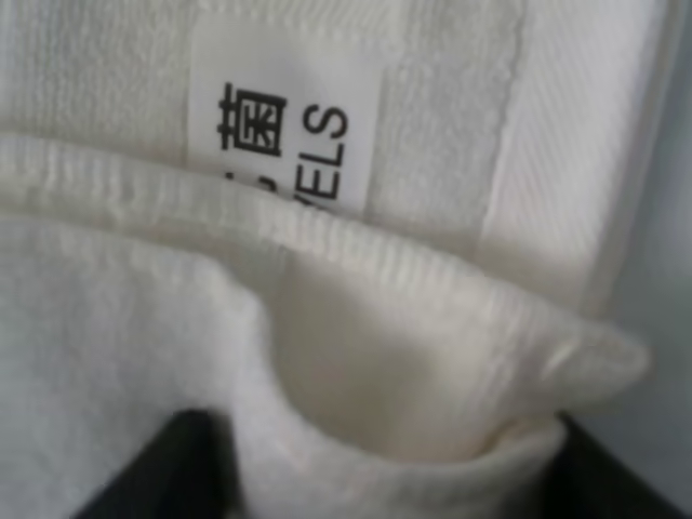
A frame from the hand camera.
line length the white tag seen at (287, 123) to the spot at (543, 27) (inches): 1.6
distance the spot at (549, 54) to the spot at (294, 333) (inches): 2.3
the spot at (354, 152)–the spot at (265, 110) distance (inches): 0.6
camera-to-spot at (294, 333) distance (inches): 4.3
measured depth of the spot at (205, 276) (inches): 4.1
the white tag seen at (287, 123) camera depth (inches): 4.1
camera range to the spot at (543, 27) (inches): 3.9
